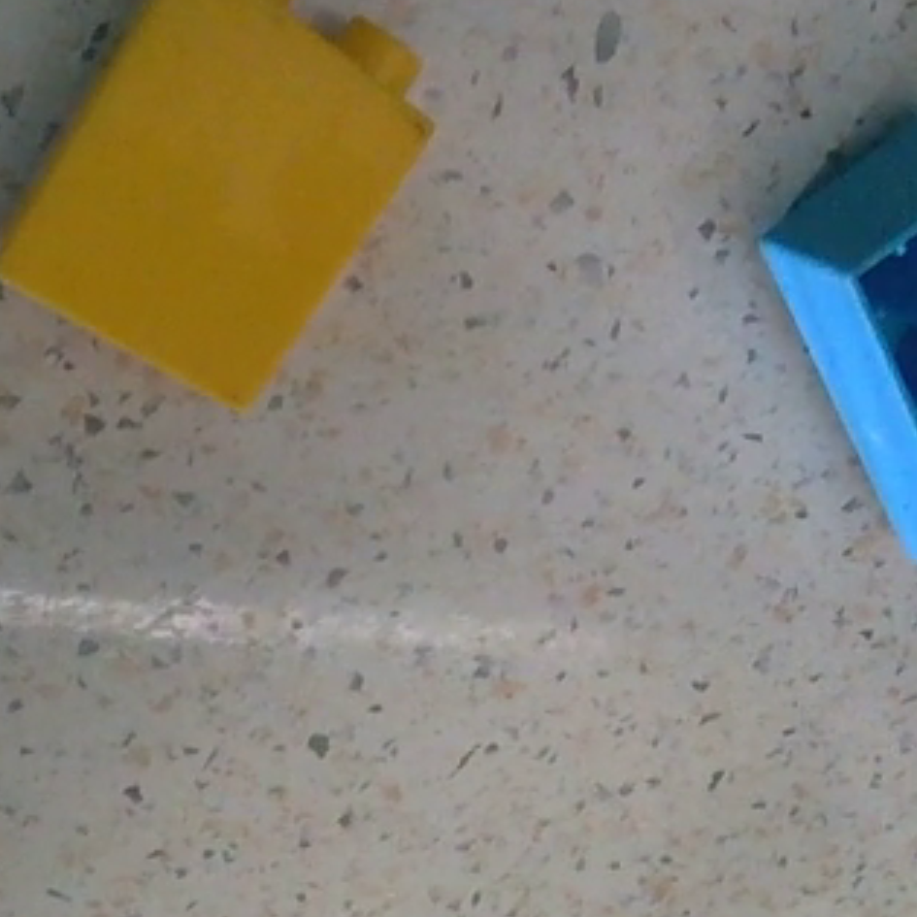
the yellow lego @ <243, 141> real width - 3.1 cm
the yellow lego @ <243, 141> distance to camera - 11.5 cm
